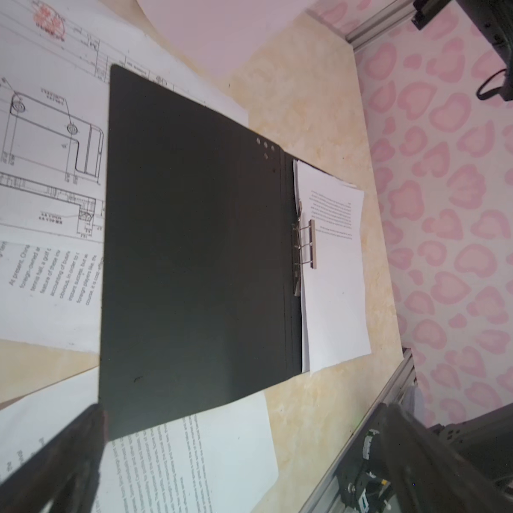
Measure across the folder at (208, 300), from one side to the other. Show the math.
Real size ≈ 31.1 cm
Edge pixels: (204, 410), (215, 112)
Size in pixels = sqrt((215 - 204)^2 + (410 - 112)^2) = 298 px
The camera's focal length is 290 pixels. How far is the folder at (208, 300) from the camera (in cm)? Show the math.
Depth = focal length * real size / size in pixels = 290 * 31.1 / 298 = 30.3 cm
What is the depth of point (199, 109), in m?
0.327
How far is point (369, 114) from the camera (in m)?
0.708
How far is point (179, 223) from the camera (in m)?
0.294
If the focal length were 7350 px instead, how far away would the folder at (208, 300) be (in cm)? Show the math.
Depth = focal length * real size / size in pixels = 7350 * 31.1 / 298 = 767.1 cm
